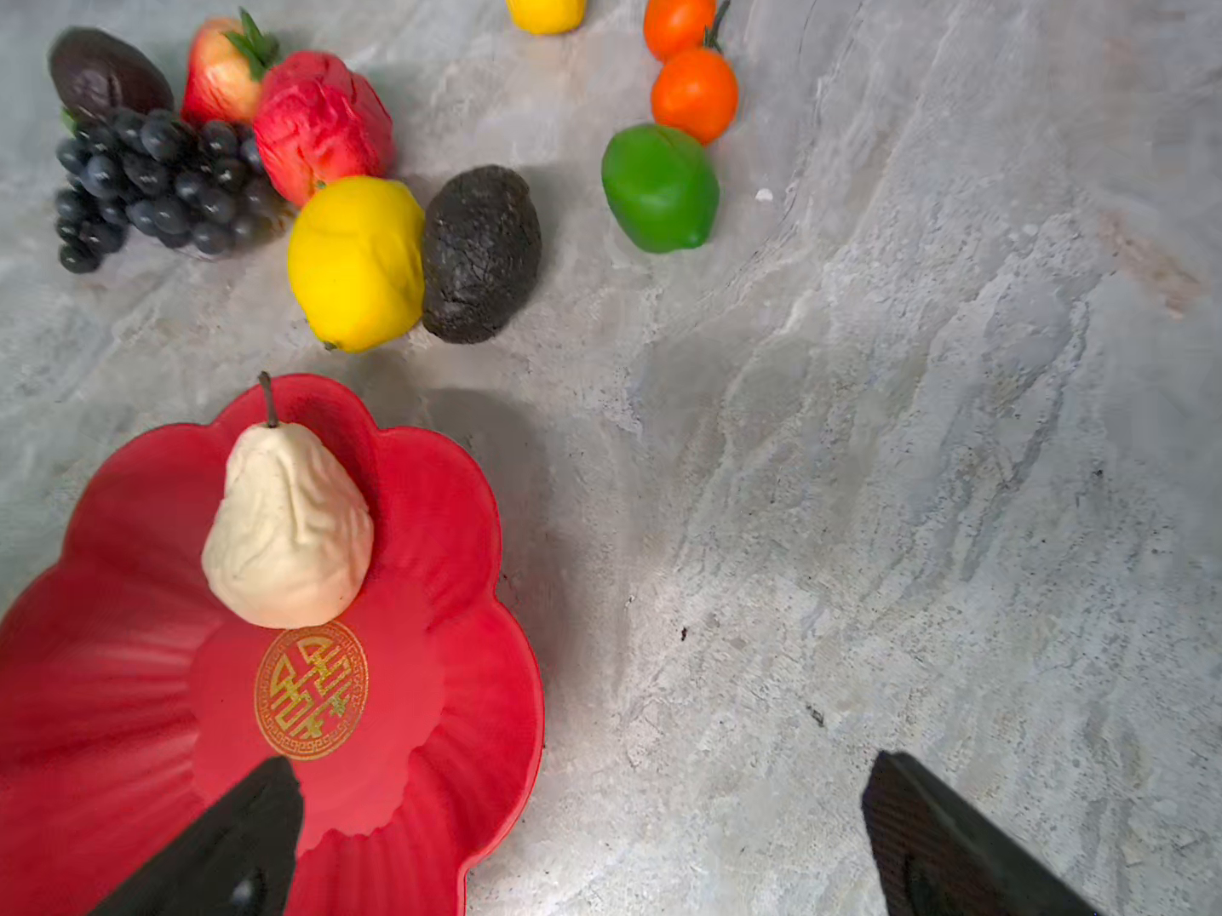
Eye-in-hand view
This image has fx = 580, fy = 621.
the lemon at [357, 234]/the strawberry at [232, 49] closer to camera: The lemon
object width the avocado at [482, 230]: 56 mm
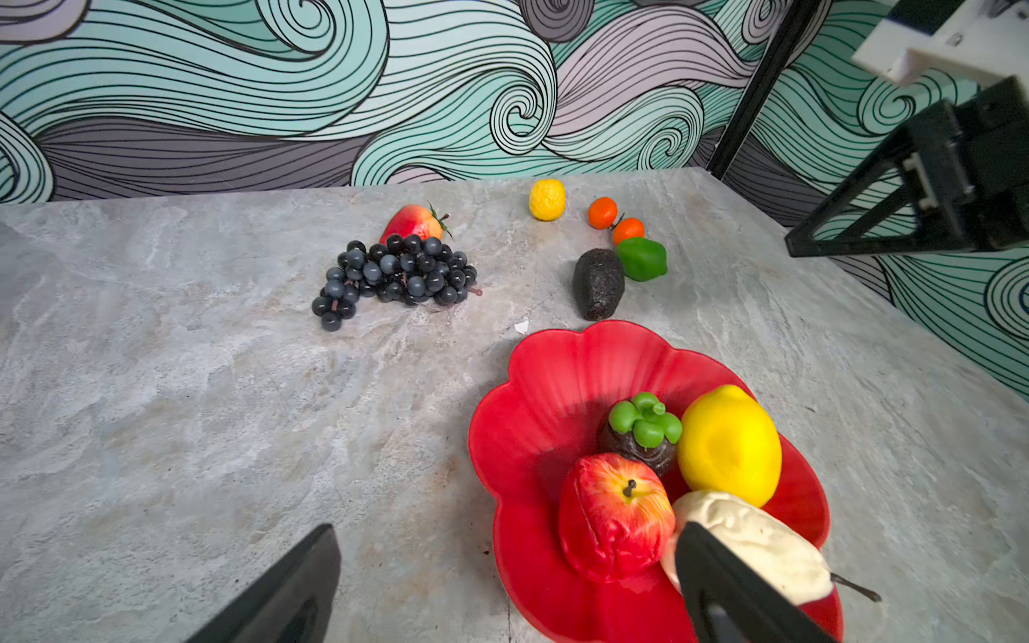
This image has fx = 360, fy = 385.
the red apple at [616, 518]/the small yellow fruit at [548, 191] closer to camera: The red apple
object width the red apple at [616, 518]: 70 mm
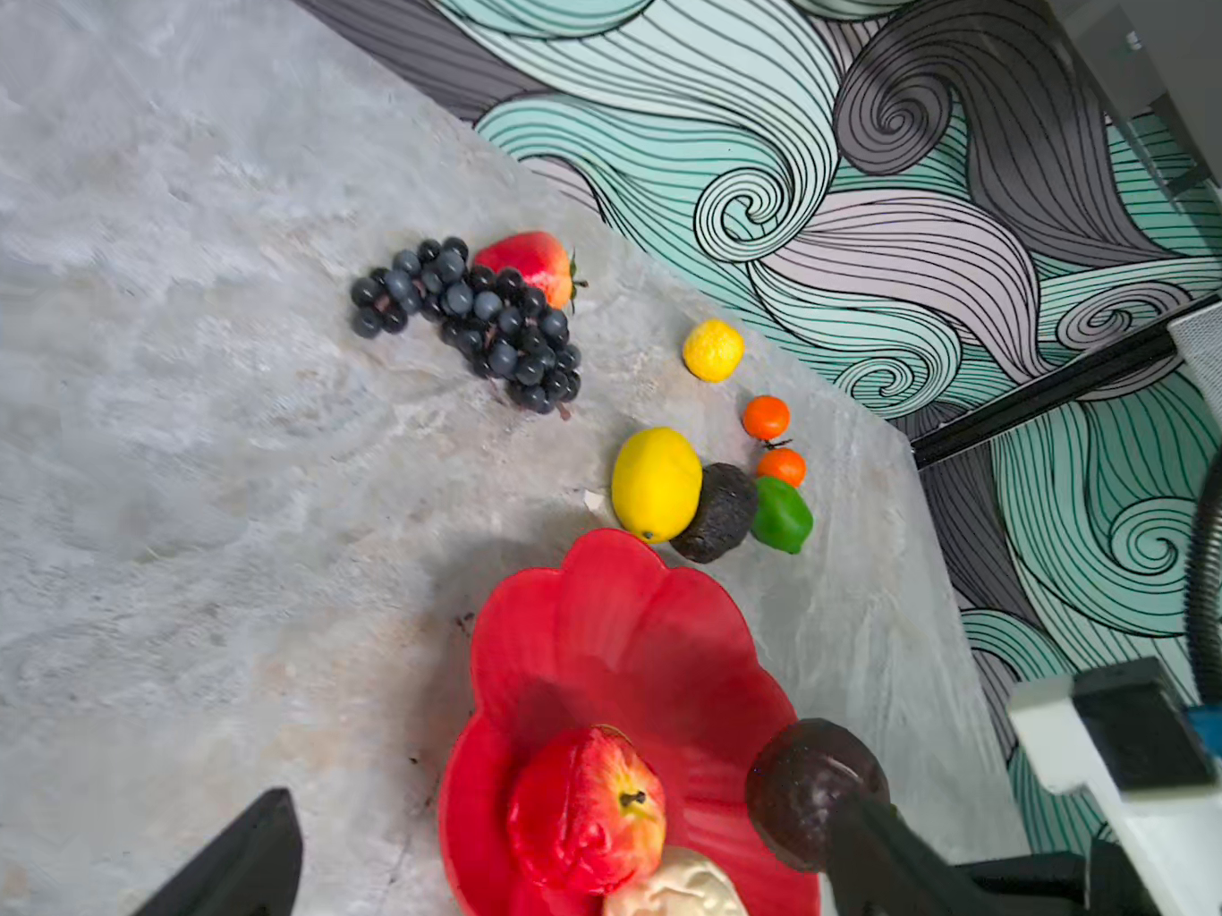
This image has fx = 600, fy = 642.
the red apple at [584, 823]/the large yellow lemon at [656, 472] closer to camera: The red apple
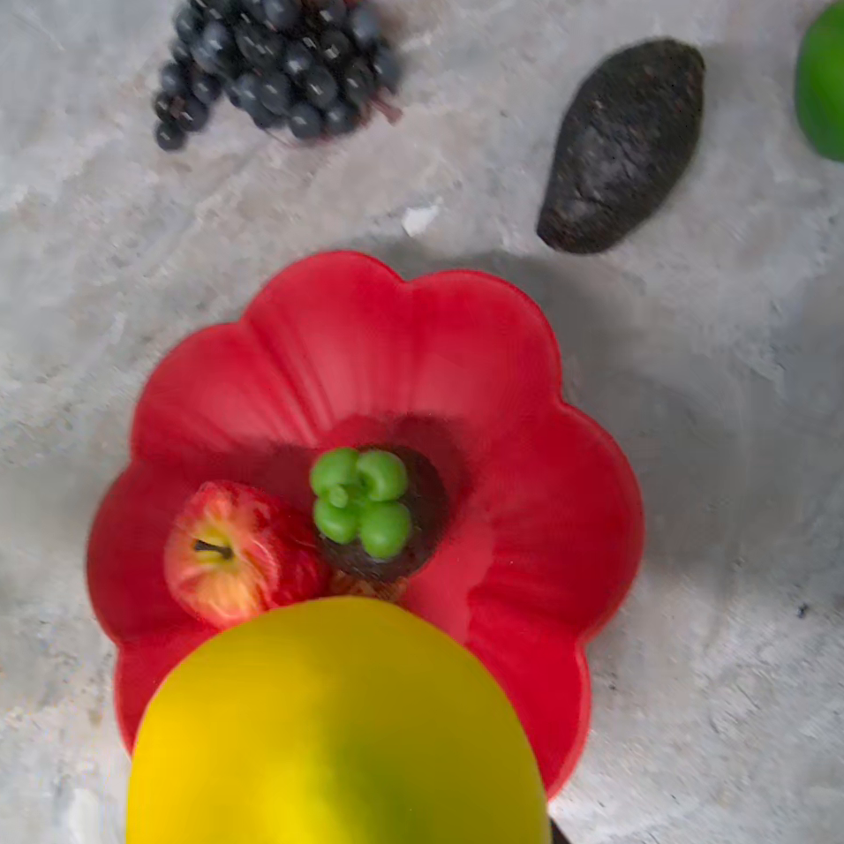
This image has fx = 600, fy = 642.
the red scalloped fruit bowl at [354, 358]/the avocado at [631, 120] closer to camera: The avocado
